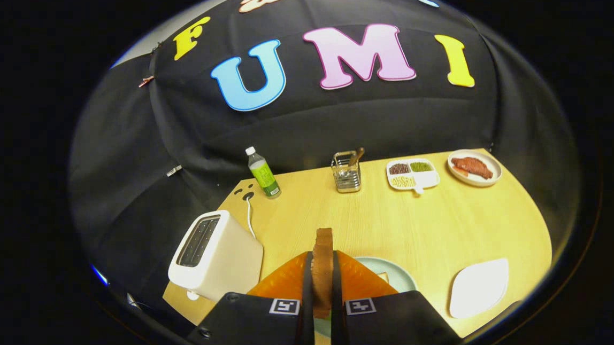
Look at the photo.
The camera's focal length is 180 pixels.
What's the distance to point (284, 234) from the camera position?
Close to 42.6 centimeters.
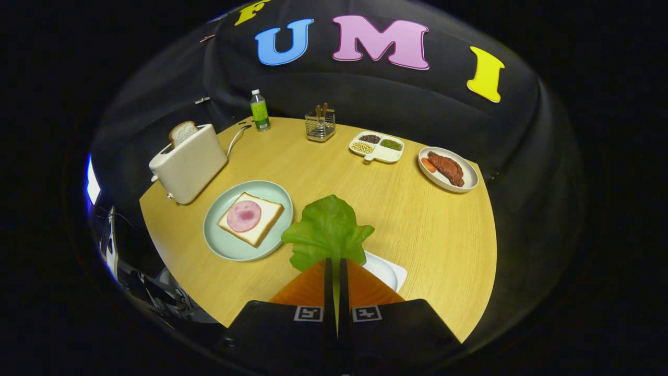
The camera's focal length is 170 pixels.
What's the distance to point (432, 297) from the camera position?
Close to 20.6 centimeters.
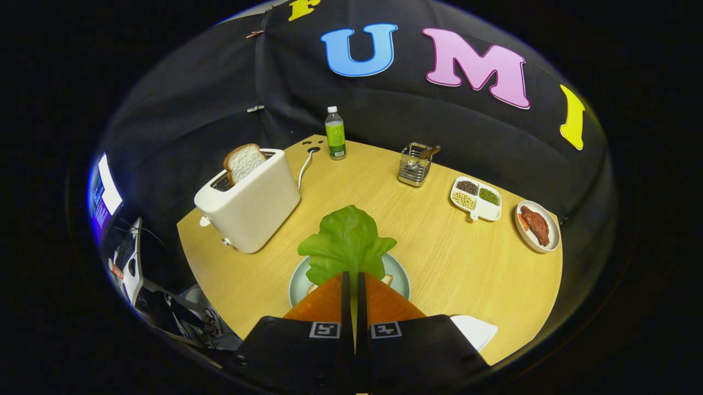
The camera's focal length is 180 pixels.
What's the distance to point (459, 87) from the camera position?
Close to 36.3 centimeters.
